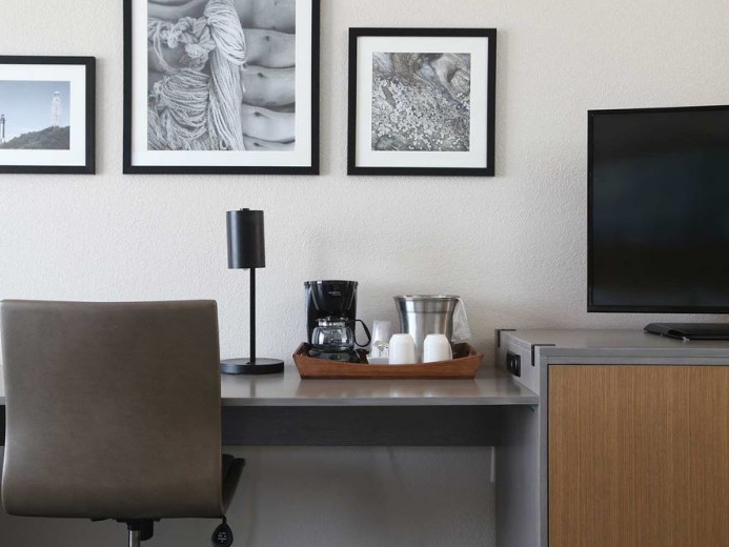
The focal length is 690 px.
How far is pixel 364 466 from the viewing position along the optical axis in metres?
2.15

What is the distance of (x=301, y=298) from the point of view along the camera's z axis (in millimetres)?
2167

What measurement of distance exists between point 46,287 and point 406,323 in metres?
1.12

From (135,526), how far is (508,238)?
134 cm

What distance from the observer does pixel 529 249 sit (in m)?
2.19

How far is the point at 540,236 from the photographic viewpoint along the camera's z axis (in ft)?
7.17

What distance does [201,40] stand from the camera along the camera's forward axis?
2141 mm

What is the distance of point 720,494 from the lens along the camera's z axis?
1596 mm

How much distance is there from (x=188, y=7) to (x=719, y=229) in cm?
167

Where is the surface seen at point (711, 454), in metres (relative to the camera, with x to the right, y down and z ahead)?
(0.78, 0.41, 1.59)

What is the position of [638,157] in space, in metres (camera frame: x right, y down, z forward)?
(0.74, -0.32, 1.91)

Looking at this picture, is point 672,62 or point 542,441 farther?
point 672,62

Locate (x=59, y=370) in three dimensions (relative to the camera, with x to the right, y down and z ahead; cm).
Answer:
(-63, 20, 142)

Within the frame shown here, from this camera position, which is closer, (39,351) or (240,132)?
(39,351)

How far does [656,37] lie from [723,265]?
2.52ft

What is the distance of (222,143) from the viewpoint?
84.2 inches

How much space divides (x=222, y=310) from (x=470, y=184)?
87 cm

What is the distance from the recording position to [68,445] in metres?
1.44

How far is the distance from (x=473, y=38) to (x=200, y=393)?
138 centimetres

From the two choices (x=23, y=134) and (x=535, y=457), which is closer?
(x=535, y=457)

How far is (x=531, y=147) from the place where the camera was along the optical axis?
2.18 m
